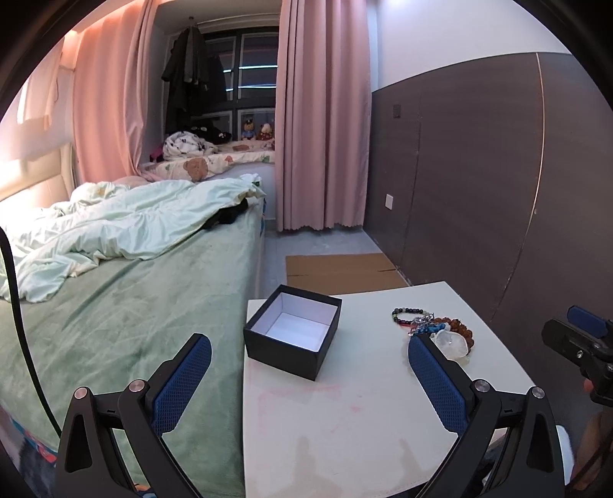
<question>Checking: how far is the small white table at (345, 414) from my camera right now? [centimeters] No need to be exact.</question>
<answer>From the viewpoint of this photo, the small white table at (345, 414) is 24 centimeters away.</answer>
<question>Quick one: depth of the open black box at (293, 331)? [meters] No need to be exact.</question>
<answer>The open black box at (293, 331) appears at a camera distance of 0.36 meters.</answer>
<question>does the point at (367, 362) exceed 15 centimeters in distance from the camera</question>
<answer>yes</answer>
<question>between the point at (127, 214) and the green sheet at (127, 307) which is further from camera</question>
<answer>Of the point at (127, 214) and the green sheet at (127, 307), the one sitting further away is the point at (127, 214).</answer>
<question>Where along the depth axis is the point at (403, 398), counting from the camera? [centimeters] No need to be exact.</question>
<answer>The estimated depth of the point at (403, 398) from the camera is 26 centimeters.</answer>
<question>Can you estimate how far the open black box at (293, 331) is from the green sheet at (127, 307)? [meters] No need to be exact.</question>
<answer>The green sheet at (127, 307) and the open black box at (293, 331) sit about 0.35 meters from each other.</answer>
